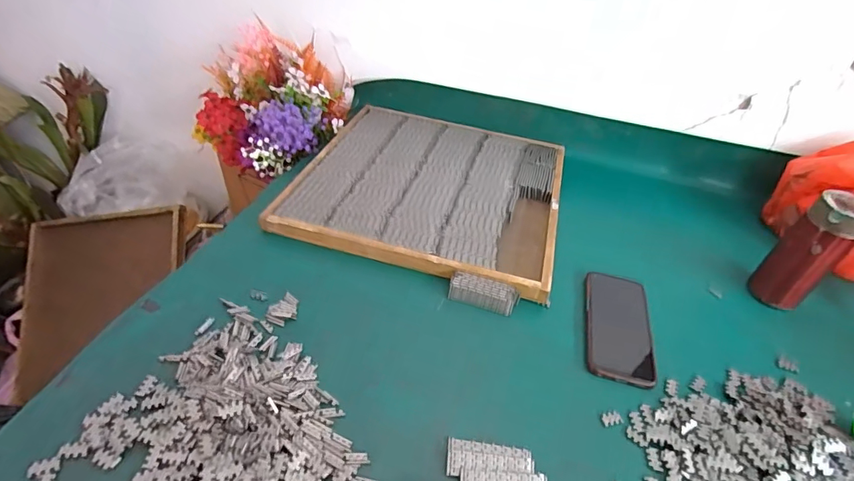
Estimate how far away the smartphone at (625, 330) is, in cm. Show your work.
Edge pixels: (618, 276), (621, 382)
Physical size parallel to the image plane: about 13.1 cm
Size in pixels = sqrt((621 - 618)^2 + (382 - 276)^2) = 106 px
Focal length: about 460 px
Depth = focal length * physical size / size in pixels = 460 * 13.1 / 106 = 56.8 cm
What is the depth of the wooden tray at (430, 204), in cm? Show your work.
Edge pixels: (261, 213), (551, 290)
Physical size parallel to the image plane: about 49.3 cm
Size in pixels = sqrt((551 - 261)^2 + (290 - 213)^2) = 300 px
Depth = focal length * physical size / size in pixels = 460 * 49.3 / 300 = 75.6 cm
